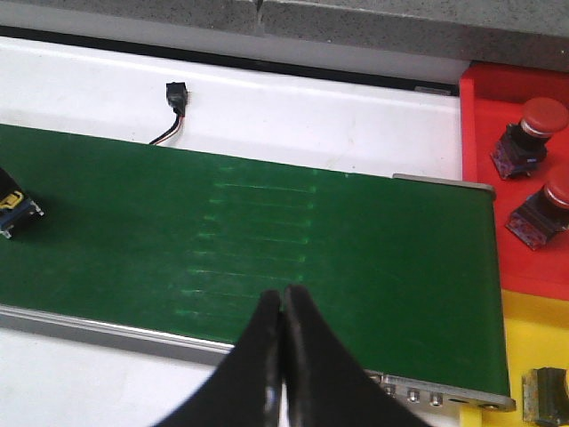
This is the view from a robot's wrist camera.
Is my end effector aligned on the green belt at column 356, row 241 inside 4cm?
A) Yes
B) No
B
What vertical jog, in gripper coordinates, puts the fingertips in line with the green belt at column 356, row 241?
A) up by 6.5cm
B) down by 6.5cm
B
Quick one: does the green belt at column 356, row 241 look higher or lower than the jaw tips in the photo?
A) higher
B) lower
A
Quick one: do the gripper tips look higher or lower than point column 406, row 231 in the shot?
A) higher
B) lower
B
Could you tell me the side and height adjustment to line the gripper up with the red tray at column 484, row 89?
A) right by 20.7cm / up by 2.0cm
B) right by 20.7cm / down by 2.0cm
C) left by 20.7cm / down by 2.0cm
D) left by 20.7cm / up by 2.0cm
A
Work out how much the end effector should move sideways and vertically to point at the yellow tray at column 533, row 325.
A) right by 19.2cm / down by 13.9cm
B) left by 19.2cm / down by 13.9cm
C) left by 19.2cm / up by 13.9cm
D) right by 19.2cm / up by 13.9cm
A
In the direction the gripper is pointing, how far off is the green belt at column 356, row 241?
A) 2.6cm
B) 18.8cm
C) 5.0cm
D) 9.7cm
B
